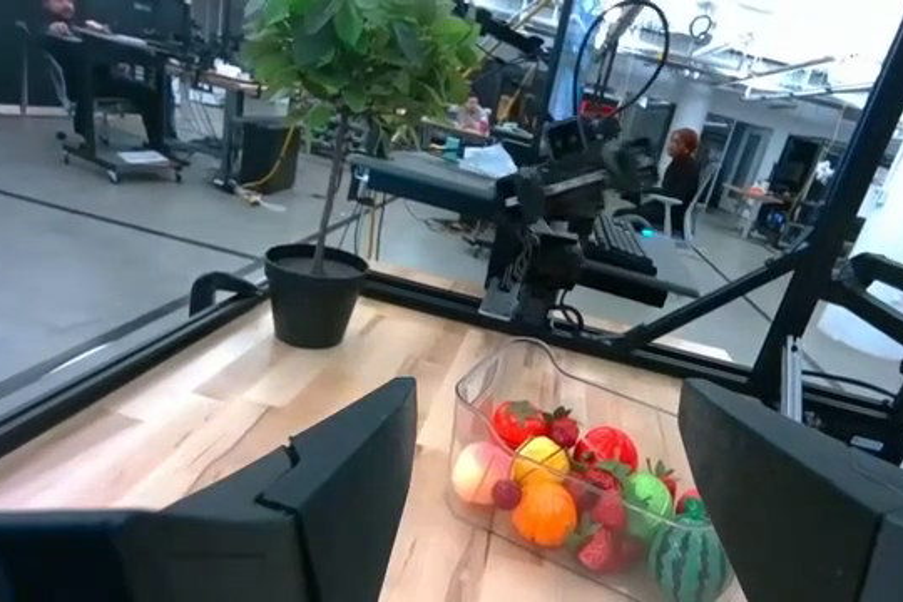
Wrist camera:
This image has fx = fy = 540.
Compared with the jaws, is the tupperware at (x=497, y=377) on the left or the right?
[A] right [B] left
[B]
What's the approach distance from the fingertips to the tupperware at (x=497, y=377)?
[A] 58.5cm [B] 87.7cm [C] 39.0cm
[C]
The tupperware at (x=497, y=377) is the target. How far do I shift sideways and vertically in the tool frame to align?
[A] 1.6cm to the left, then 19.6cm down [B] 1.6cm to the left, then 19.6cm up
[A]
